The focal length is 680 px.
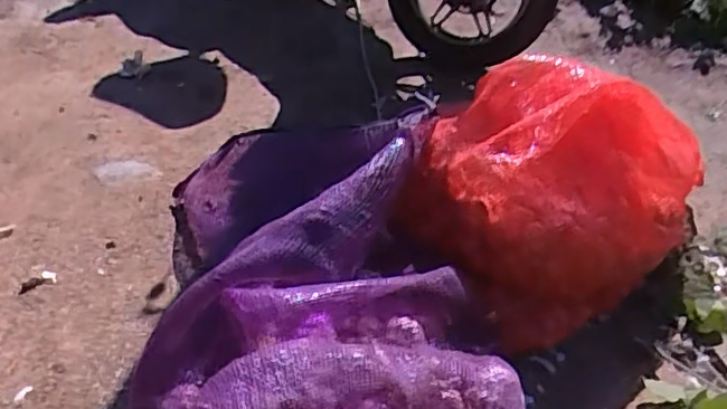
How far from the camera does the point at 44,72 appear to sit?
1430mm

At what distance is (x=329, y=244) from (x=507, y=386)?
0.808ft

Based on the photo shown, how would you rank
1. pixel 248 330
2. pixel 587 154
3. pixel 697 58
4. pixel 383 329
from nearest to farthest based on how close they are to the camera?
pixel 248 330 < pixel 383 329 < pixel 587 154 < pixel 697 58

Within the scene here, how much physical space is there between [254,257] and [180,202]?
0.384 m

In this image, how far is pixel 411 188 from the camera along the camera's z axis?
85.1cm

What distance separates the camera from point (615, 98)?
0.871 meters

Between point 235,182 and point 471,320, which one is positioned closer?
point 471,320

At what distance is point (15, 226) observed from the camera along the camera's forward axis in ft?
3.282

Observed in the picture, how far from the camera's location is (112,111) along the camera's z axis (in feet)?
4.277

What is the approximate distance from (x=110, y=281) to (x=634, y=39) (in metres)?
1.382

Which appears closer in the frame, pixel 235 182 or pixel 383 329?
pixel 383 329

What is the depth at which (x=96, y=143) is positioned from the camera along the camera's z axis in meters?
1.199

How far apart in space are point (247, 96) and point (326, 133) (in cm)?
51.4

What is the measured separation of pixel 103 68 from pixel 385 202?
916 mm

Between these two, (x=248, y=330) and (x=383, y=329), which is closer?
(x=248, y=330)

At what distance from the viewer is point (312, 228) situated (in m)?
0.754

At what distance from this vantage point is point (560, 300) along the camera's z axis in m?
0.862

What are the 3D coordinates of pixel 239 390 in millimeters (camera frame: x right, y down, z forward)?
(-111, 168, 609)

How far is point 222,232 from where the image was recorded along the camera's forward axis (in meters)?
1.022

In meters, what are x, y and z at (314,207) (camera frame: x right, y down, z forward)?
(-0.055, 0.003, 0.765)

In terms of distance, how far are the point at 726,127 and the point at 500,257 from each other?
0.800 m

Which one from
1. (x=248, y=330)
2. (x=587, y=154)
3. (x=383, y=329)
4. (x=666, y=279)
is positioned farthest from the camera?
(x=666, y=279)

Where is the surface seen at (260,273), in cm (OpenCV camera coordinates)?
(-11.2, 7.4, 72.9)
